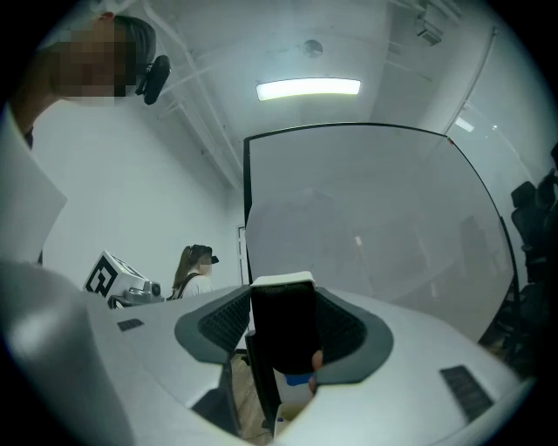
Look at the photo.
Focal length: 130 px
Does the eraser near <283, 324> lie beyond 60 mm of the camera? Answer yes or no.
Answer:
yes
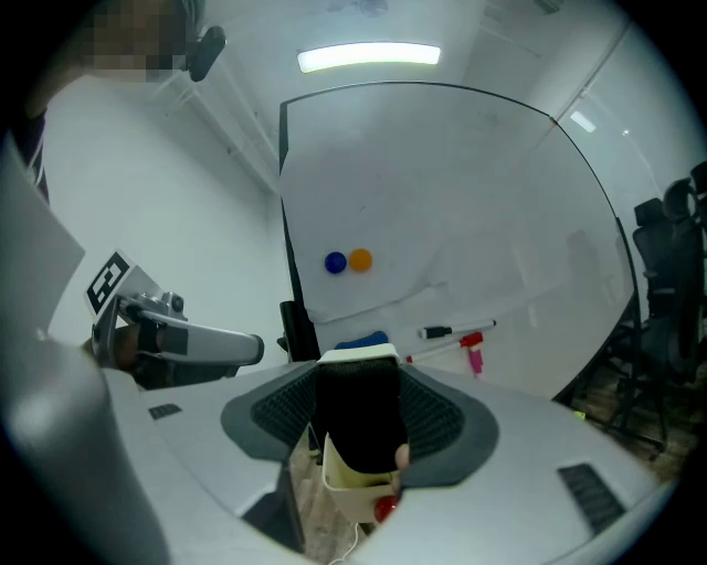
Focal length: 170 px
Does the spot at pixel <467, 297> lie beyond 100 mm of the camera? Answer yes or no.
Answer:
yes
